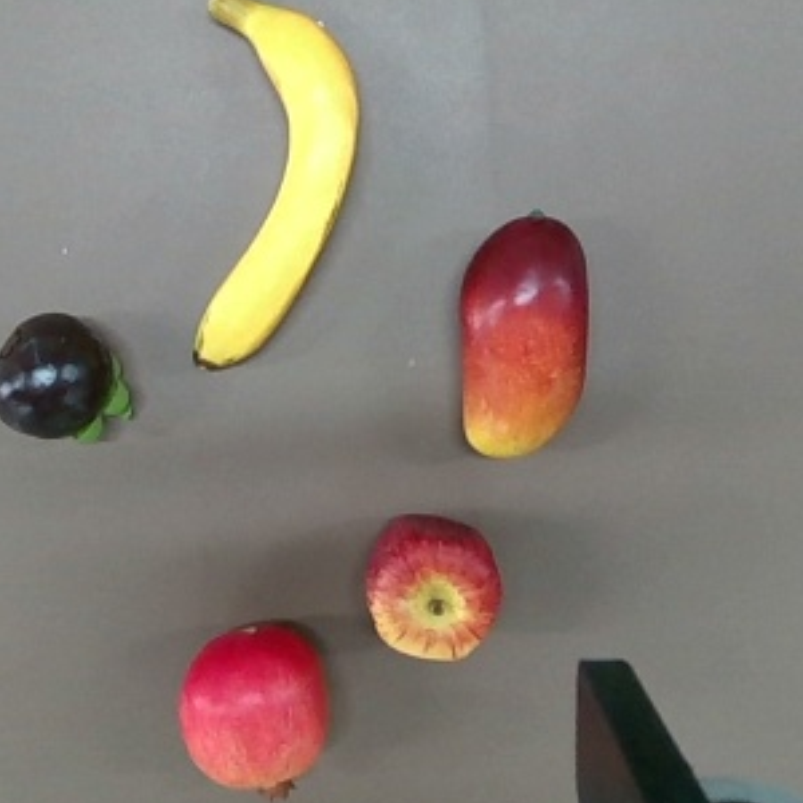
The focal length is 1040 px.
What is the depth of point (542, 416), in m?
0.505
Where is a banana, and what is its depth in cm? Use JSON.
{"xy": [287, 188], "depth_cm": 50.9}
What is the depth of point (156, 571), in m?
0.561
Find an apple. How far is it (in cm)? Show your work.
Position in the image: (437, 584)
Edge pixels: (433, 517), (433, 659)
Size in pixels = 659 - 517 = 142 px
Actual size ≈ 6.8 cm
Distance from the camera = focal length × actual size / size in pixels = 1040 × 6.8 / 142 = 49.8 cm
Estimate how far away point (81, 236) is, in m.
0.545
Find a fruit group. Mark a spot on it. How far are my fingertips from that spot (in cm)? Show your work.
Where the fingertips would meet: pixel (277, 687), depth ≈ 16.4 cm
Fruit group: pixel (260, 699), depth ≈ 50.4 cm
Forward = object depth - fingertip depth = 50.4 - 16.4 = 34.0 cm
Right of the fingertips ≈ -3.0 cm
Down from the fingertips ≈ 13.5 cm
Total distance = √(forward² + right² + down²) = √(34.0² + (-3.0)² + 13.5²) = 36.7 cm
